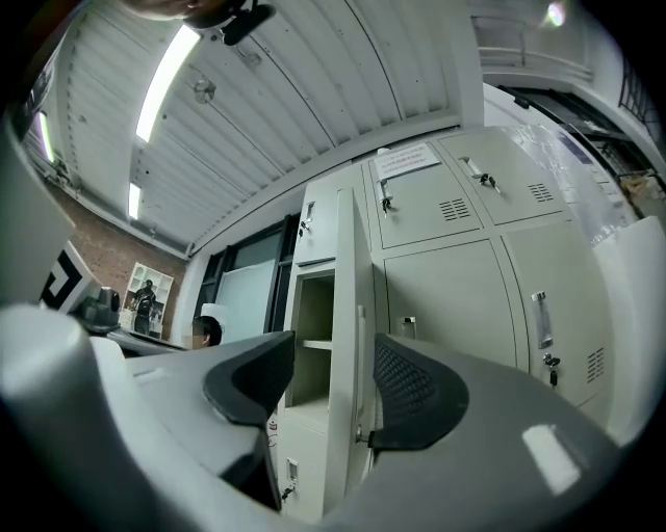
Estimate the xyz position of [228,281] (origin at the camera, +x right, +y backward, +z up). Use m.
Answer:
(-1.795, -2.397, -0.327)

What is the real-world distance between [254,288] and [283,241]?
29.83 inches

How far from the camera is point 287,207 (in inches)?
75.13

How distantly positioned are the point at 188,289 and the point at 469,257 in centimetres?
416.5

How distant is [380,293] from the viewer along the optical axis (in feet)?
1.199

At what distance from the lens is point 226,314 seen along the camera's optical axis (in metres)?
1.367

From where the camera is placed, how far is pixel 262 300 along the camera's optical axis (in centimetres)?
178.8

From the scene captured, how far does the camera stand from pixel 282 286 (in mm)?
1654

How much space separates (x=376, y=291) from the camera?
372mm

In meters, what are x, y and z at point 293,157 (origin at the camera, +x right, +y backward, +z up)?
(-0.451, -1.584, 1.203)

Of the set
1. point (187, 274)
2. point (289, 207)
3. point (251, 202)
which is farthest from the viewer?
point (187, 274)

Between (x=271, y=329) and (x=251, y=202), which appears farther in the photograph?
(x=251, y=202)

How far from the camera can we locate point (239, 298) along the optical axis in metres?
2.048

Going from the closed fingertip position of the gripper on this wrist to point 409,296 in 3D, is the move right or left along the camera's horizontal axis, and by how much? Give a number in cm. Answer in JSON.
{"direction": "right", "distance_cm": 17.7}

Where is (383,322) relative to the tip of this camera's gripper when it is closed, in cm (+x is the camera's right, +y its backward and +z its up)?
(12.1, -22.9, -8.5)

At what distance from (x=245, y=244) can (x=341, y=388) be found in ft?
9.908

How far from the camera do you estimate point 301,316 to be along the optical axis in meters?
0.503

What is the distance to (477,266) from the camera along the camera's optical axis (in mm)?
270

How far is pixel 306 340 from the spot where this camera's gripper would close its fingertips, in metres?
0.446

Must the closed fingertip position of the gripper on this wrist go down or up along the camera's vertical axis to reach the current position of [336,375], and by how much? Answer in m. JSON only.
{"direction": "down", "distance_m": 0.037}

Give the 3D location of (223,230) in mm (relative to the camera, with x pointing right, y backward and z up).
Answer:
(-1943, -2423, 564)

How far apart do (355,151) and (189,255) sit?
459.7 centimetres

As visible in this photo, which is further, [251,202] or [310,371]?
[251,202]

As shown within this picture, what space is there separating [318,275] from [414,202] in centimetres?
37.0

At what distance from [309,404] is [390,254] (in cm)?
52.0

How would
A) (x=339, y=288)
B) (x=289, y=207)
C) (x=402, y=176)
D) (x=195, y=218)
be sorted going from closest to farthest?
(x=339, y=288)
(x=402, y=176)
(x=289, y=207)
(x=195, y=218)
